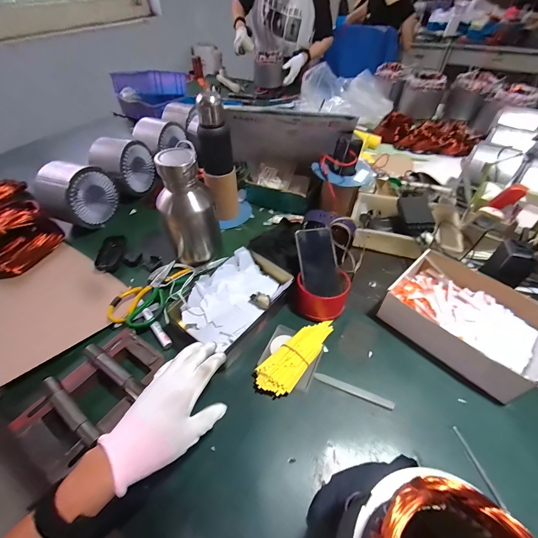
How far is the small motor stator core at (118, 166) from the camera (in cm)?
82.0
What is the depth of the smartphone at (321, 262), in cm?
56.7
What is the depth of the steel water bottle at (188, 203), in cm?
59.8
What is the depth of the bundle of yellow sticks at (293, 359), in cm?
49.3
